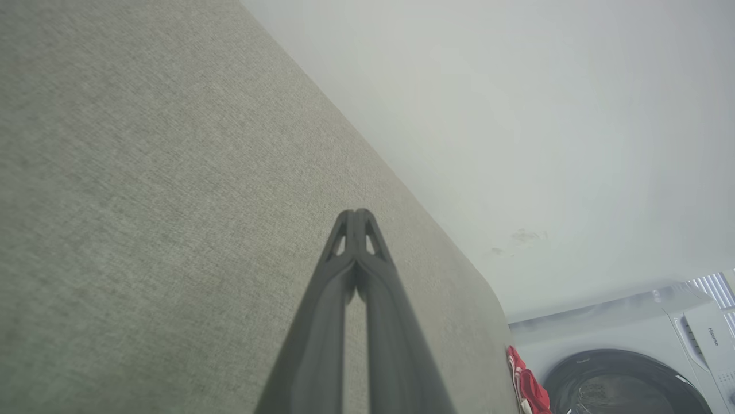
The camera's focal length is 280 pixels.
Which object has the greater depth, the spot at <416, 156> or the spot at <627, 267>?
The spot at <627, 267> is further.

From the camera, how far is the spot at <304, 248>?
The spot at <304, 248> sits about 22.3 centimeters away.

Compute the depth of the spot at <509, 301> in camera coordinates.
That's 105.0 centimeters.

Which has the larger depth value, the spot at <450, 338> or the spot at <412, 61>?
It would be the spot at <412, 61>.

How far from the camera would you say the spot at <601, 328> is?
About 94.3 centimeters from the camera.

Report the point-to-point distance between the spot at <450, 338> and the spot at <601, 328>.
The distance is about 98.5 centimeters.

